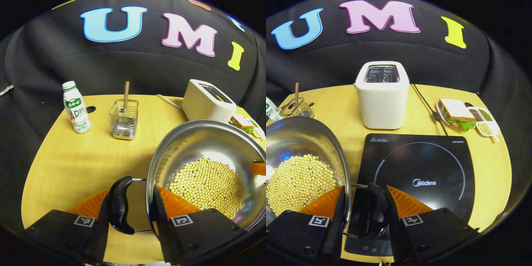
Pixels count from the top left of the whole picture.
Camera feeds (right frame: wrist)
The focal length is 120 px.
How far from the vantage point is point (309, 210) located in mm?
57

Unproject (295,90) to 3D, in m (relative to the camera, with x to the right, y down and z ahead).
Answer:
(-0.366, -0.193, 0.295)

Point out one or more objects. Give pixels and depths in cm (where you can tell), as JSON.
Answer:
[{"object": "black induction cooktop", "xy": [422, 170], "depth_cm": 24.3}, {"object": "small dish", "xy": [485, 123]}, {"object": "sandwich plate", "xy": [456, 114], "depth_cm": 36.3}, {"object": "white toaster", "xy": [382, 96], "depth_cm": 25.6}, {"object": "pot", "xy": [289, 144], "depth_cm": 16.2}]

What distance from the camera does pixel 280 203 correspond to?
0.096m

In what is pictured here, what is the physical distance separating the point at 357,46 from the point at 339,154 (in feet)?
2.093

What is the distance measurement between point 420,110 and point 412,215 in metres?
0.409

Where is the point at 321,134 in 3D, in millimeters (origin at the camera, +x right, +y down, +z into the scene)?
(-114, 1, 150)

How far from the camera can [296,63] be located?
0.389 meters

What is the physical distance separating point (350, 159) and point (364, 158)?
0.233 feet

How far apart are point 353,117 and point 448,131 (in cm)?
33.6

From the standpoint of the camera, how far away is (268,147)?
5.18 inches

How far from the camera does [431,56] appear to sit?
21.30 inches

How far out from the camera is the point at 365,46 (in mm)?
451

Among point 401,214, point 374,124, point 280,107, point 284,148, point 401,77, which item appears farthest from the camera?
point 280,107

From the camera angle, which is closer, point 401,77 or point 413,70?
point 401,77

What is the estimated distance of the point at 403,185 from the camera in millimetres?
219

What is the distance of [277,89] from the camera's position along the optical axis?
423 millimetres

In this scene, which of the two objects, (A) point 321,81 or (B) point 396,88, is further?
(A) point 321,81
